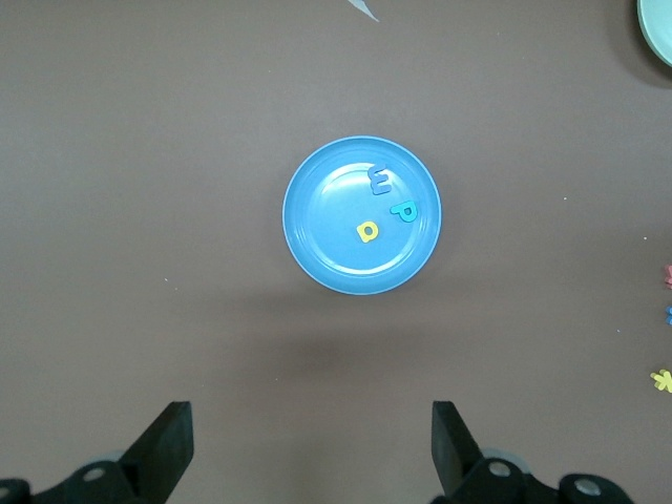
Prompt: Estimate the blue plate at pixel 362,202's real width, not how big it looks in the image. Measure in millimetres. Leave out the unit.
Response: 196

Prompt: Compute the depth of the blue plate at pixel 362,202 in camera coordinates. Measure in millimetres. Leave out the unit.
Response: 522

